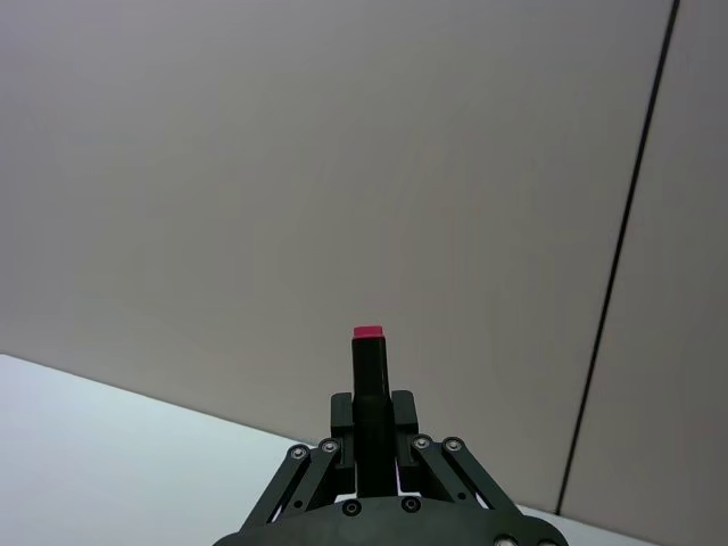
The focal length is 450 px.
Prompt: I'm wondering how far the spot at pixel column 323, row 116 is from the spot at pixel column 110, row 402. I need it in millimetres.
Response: 422 mm

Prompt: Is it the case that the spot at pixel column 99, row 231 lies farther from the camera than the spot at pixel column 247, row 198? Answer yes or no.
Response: yes

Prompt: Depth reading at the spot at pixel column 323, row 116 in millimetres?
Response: 382 mm

